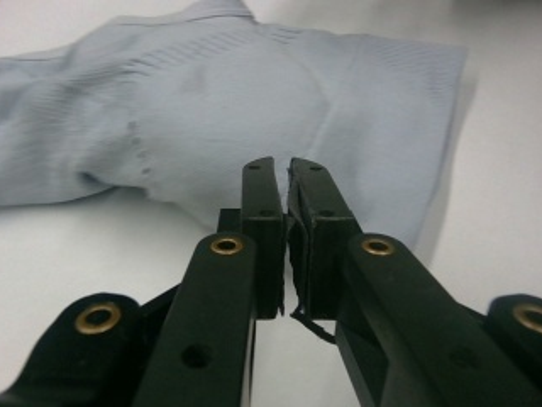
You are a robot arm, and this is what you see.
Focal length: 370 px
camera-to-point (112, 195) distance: 0.200 m
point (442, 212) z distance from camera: 0.173 m
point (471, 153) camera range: 0.191 m
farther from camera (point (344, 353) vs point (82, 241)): point (82, 241)
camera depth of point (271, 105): 0.159 m
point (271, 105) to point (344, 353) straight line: 0.109 m
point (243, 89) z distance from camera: 0.161 m
